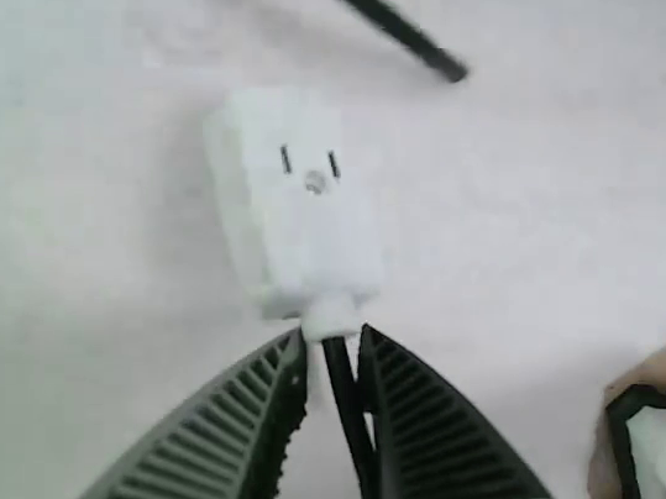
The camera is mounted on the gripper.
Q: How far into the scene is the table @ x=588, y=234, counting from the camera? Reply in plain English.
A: The range from the camera to the table @ x=588, y=234 is 184 mm.
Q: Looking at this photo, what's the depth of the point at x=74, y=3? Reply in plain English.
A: From the viewpoint of this photo, the point at x=74, y=3 is 130 mm away.
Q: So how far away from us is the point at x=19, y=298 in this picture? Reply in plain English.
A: Measured from the camera, the point at x=19, y=298 is 166 mm away.
